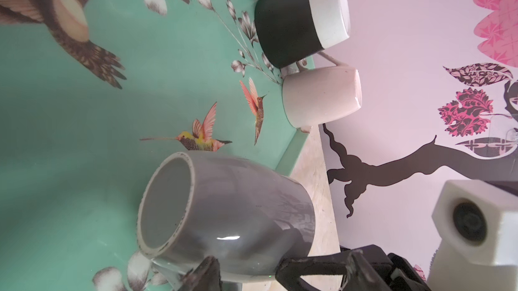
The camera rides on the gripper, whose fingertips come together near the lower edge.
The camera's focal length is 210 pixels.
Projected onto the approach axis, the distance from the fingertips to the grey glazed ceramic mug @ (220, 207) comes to 2.0 cm.
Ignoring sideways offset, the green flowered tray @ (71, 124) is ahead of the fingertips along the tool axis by 4.2 cm.
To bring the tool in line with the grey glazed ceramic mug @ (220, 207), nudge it left.
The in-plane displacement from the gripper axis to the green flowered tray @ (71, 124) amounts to 10.8 cm to the left and 4.9 cm up.
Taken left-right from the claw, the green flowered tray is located 10.8 cm to the left.
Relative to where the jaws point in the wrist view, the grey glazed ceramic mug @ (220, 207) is 1.6 cm up.
